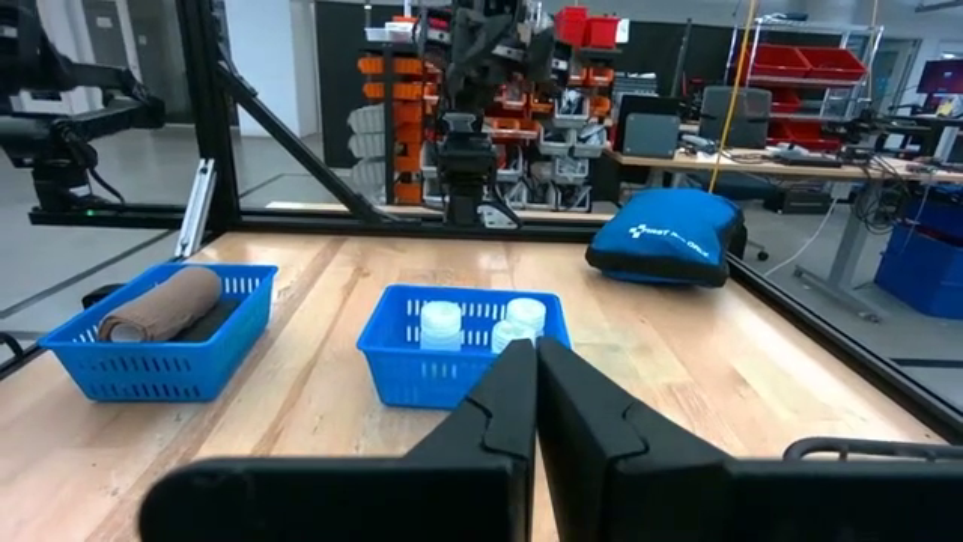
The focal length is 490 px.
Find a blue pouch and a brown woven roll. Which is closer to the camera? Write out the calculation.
Blue pouch: at (659, 243), depth ≈ 57.4 cm
Brown woven roll: at (152, 316), depth ≈ 34.0 cm
Depths: 34.0 < 57.4
Answer: brown woven roll
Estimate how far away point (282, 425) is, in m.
0.342
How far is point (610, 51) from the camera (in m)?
2.117
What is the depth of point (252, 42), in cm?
391.8
